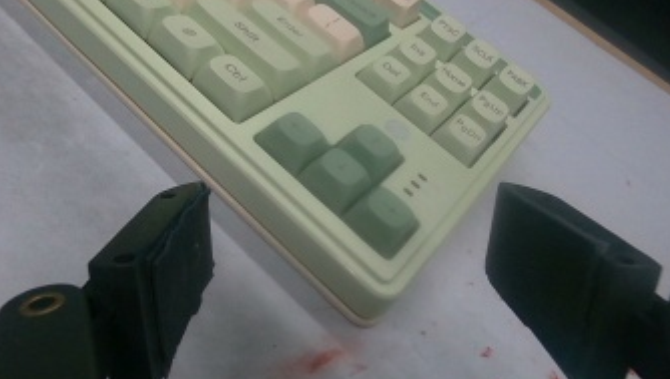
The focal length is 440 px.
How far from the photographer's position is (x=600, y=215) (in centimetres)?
22.6

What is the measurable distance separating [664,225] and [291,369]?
22.9 cm

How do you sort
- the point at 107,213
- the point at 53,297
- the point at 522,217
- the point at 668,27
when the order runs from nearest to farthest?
the point at 53,297 → the point at 522,217 → the point at 107,213 → the point at 668,27

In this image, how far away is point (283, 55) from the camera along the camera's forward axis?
0.157m

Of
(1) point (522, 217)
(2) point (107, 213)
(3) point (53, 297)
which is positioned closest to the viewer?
(3) point (53, 297)

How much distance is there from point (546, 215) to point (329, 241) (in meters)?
0.062

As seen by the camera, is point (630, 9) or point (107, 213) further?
point (630, 9)

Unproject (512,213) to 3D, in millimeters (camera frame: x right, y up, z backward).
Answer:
(37, -5, -94)

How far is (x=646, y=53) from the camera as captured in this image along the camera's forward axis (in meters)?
1.360

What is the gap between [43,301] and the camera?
0.208 feet

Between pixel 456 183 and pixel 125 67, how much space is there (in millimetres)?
122

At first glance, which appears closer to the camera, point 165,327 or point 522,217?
point 165,327

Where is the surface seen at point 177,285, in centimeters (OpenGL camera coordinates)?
(-2.8, -1.7, -7.7)

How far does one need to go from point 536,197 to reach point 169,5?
5.35 inches

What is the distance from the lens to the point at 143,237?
71mm

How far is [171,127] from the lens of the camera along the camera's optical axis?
14.5 cm

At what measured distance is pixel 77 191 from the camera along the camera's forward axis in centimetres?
12.9

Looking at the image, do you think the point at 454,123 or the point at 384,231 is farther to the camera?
the point at 454,123

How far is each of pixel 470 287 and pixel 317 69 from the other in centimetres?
10.1

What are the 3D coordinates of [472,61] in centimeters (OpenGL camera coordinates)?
(5.9, 5.6, -19.3)

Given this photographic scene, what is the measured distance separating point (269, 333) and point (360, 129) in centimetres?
7.3

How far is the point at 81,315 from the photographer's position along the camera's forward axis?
6.0 centimetres

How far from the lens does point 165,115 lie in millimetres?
144
